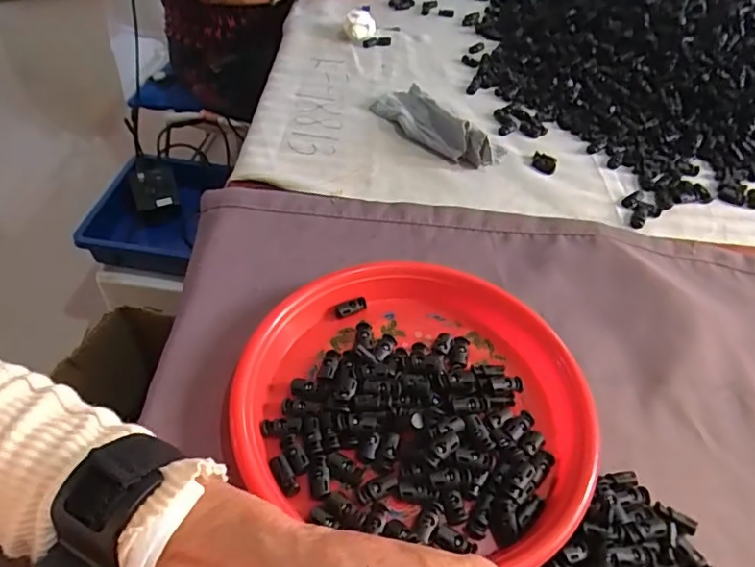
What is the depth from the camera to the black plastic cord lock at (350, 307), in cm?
46.4
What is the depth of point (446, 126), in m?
0.635
